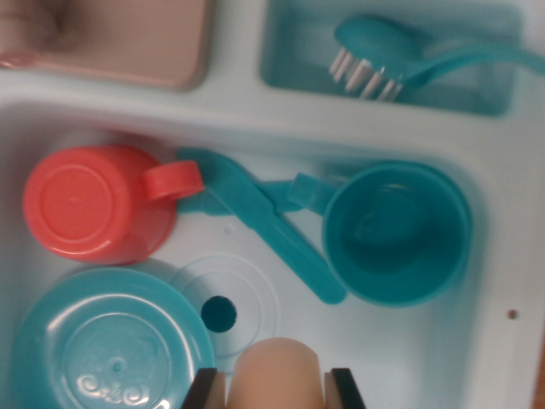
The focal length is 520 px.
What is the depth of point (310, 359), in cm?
15.8
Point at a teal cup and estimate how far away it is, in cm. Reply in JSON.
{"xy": [396, 227], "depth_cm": 24.6}
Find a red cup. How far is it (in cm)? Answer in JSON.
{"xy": [99, 204], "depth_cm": 21.2}
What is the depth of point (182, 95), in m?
0.191
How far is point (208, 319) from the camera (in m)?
0.258
